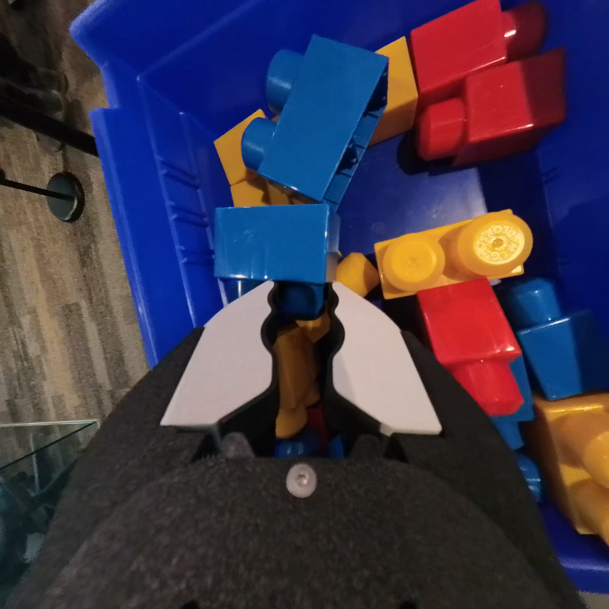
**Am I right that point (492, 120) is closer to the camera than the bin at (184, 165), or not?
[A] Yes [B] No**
A

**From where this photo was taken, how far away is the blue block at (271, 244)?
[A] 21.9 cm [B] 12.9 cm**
B

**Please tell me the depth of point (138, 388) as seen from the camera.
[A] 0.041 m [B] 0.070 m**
B

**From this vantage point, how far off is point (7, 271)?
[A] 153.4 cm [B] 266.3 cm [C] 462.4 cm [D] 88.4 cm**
A

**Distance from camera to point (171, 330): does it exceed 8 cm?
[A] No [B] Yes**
B

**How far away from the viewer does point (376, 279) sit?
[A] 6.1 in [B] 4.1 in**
A

